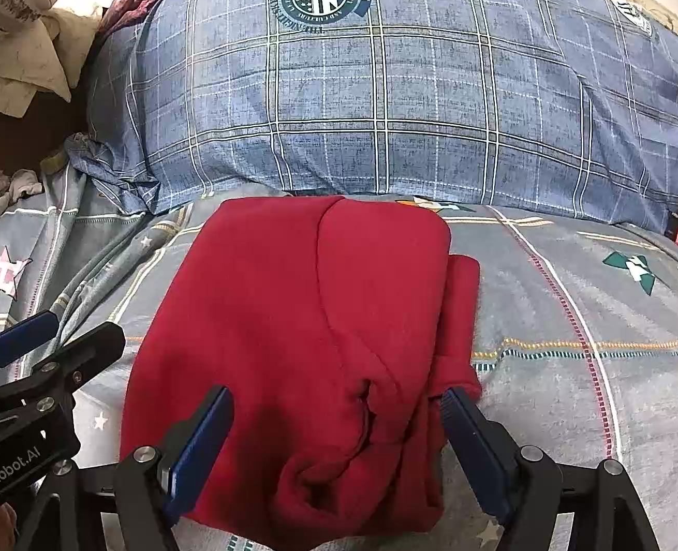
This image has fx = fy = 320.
From the spot at column 585, row 156, how far is the bed @ column 586, row 414? Measure in centimetres. A rough figure will do. Just the number.
38
The bed @ column 586, row 414 or the spot at column 107, row 105: which one is farther away from the camera?
spot at column 107, row 105
How far away from the viewer does the spot at column 362, row 278 sit? Measure in centimetres. A rough figure will do. Just the number.
18
